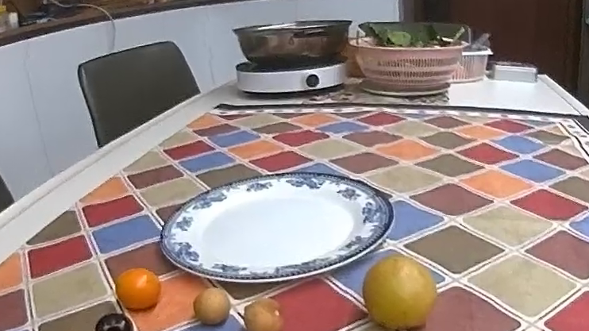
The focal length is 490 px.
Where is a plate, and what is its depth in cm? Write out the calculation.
Location: (278, 225)
Endpoints: (160, 240), (393, 214)
Span in the image = √((393 − 160)² + (240 − 214)²) = 234 px
True span ≈ 21.6 cm
Distance = focal length × true span / span in the image = 490 × 21.6 / 234 = 45.2 cm
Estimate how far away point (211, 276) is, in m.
0.37
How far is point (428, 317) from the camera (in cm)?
33.8
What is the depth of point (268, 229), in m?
0.46
